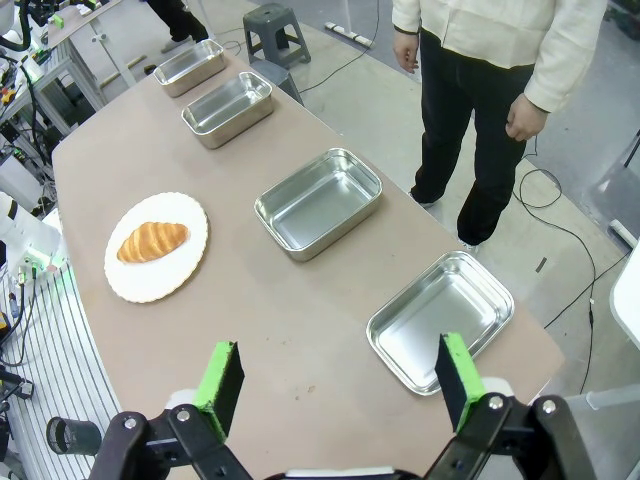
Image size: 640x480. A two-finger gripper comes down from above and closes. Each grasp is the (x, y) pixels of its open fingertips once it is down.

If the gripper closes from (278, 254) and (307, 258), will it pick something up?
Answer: No

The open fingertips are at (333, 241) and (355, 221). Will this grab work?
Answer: No

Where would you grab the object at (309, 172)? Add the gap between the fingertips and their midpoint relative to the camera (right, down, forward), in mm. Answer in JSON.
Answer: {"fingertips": [[265, 251], [289, 229]], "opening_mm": 51, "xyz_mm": [-68, -11, 569]}

